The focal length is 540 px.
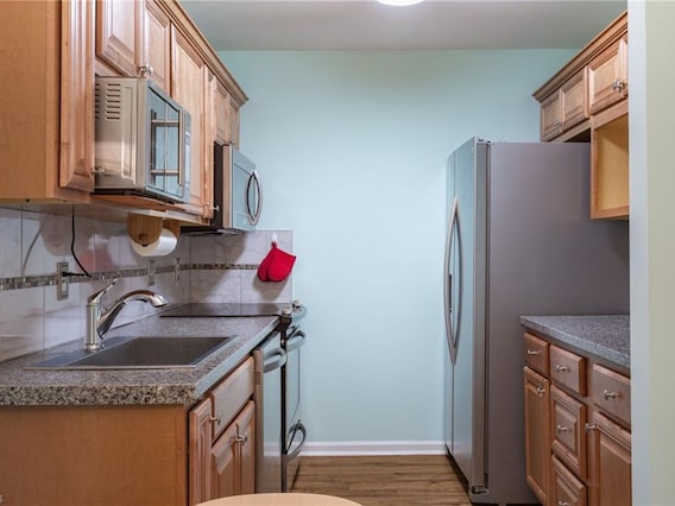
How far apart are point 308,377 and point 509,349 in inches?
50.0

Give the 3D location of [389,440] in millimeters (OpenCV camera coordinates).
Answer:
(315, 1143, 3302)

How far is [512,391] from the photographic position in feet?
8.42

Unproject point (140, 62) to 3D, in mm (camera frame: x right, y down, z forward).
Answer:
(-632, -612, 1728)

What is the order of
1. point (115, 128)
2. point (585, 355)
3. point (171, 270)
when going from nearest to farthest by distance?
point (115, 128), point (585, 355), point (171, 270)

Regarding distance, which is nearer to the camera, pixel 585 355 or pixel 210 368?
pixel 210 368

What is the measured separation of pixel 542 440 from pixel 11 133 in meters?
2.22

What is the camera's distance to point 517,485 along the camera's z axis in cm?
254

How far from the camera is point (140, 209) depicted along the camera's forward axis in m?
1.80

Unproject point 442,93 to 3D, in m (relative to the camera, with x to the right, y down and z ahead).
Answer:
(0.64, -0.97, 3.30)

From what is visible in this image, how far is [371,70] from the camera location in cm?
330

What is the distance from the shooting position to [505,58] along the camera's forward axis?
329cm

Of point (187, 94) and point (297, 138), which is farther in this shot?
point (297, 138)

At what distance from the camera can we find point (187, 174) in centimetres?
181

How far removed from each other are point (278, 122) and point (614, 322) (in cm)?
214

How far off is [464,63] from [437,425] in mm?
2213

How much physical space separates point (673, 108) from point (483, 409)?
1744mm

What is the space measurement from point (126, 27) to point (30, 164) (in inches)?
23.2

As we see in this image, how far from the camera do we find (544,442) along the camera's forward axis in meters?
2.28

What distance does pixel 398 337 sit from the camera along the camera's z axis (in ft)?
10.8

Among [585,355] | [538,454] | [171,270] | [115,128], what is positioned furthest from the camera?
[171,270]

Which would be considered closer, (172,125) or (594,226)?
(172,125)

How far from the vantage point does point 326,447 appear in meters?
3.28
